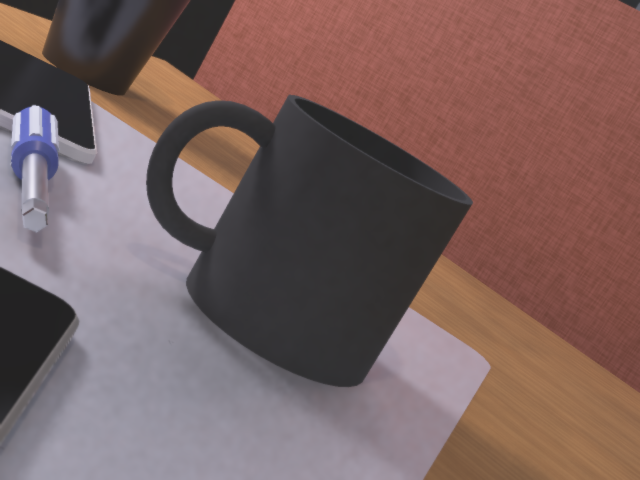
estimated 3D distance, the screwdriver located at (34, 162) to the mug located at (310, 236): 11.5 centimetres
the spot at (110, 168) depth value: 49.5 centimetres
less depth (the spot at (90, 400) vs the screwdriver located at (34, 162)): The spot at (90, 400)
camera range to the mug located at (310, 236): 36.3 centimetres
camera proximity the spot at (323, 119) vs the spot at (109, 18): The spot at (323, 119)
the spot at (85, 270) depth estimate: 35.9 centimetres
